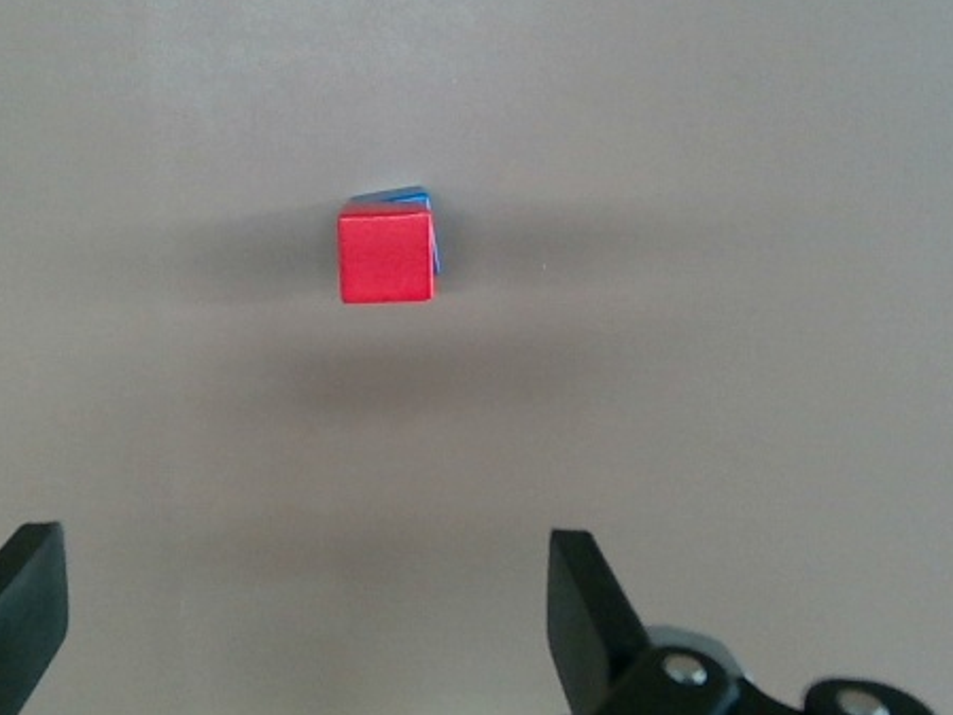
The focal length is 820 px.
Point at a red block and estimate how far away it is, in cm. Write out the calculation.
Position in the image: (385, 255)
Endpoints: (386, 204), (386, 302)
Size in pixels = 302 - 204 = 98 px
Physical size ≈ 5.2 cm
Depth = focal length × physical size / size in pixels = 820 × 5.2 / 98 = 43.5 cm
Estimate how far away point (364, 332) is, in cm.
54.4
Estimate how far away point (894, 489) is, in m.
0.56
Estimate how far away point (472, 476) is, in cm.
56.1
